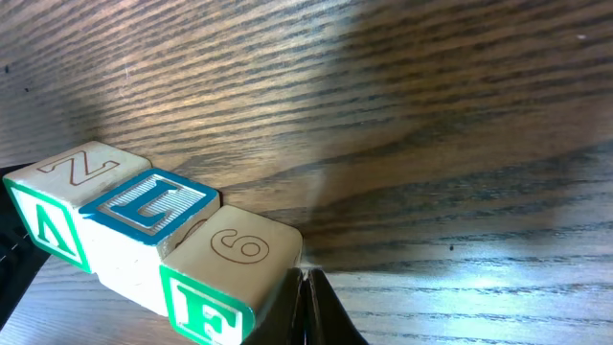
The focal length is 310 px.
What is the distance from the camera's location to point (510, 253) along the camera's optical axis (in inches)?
2.95

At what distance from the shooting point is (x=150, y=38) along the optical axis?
8.8 cm

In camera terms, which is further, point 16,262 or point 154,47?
point 16,262

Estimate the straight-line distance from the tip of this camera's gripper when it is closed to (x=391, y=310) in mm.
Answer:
30

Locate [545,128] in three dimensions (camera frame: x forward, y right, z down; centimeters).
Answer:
(6.1, 4.8, -0.8)

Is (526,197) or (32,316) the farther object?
(32,316)

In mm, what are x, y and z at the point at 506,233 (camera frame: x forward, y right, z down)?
(73, 48, 15)

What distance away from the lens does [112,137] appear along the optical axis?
0.374 feet

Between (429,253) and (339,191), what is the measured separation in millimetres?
30

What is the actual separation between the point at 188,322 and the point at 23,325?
31.6 cm

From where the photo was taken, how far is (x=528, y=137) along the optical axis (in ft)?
0.206

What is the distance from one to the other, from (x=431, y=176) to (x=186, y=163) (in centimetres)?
7.7

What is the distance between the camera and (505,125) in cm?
6.3

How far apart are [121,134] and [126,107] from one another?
0.013m

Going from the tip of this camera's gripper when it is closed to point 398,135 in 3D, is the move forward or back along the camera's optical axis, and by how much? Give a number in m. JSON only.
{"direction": "back", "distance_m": 0.022}

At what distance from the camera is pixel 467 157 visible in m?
0.069

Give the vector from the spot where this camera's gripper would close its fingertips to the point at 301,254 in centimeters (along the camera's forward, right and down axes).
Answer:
(0.6, -0.1, -0.8)

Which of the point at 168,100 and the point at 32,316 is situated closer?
the point at 168,100

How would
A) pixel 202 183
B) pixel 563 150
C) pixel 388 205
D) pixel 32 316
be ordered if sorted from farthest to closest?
1. pixel 32 316
2. pixel 202 183
3. pixel 388 205
4. pixel 563 150

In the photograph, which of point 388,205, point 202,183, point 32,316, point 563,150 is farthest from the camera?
point 32,316

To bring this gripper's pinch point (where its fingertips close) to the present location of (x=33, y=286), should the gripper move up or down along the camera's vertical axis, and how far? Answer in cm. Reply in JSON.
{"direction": "down", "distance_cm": 5.0}

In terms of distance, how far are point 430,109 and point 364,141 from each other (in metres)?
0.017

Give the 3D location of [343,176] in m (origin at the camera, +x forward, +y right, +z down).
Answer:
(0.084, 0.011, 0.002)

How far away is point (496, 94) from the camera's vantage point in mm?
62

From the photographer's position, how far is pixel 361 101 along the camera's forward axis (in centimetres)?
7.3

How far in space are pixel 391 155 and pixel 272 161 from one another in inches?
1.33

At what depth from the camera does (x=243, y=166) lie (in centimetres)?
9.5
